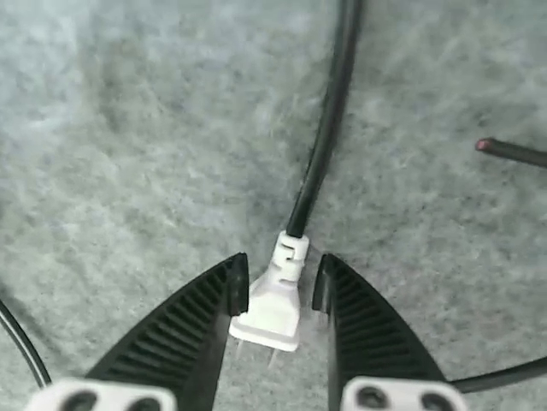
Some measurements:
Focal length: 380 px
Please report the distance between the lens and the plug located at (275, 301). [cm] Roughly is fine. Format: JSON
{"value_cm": 13}
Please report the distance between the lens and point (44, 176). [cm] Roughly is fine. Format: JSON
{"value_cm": 12}
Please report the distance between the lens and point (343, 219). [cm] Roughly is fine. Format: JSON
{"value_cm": 12}
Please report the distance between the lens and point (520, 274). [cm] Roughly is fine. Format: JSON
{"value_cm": 13}
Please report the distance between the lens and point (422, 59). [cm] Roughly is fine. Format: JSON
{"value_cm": 10}
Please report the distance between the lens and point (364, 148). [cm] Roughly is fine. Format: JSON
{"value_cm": 11}
